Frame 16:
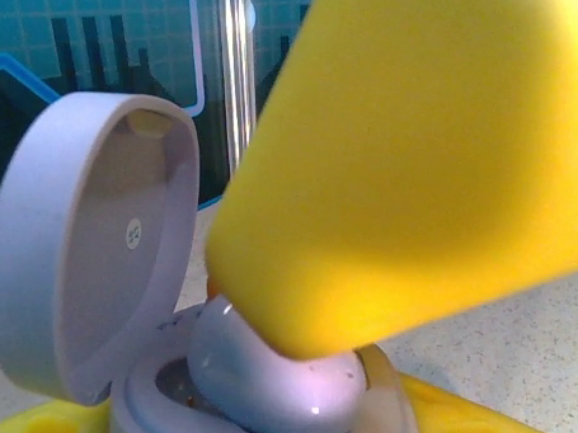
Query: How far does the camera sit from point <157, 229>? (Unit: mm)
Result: 86
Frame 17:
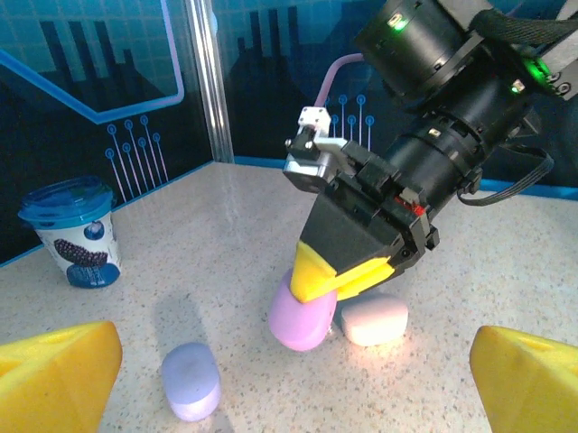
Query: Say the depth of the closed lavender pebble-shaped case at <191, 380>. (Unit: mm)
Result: 255
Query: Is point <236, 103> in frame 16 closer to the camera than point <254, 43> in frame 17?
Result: No
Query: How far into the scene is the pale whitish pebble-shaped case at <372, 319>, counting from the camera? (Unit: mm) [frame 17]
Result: 299
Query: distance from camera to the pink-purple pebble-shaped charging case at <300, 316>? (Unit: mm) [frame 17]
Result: 237
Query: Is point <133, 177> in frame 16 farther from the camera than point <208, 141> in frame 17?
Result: No
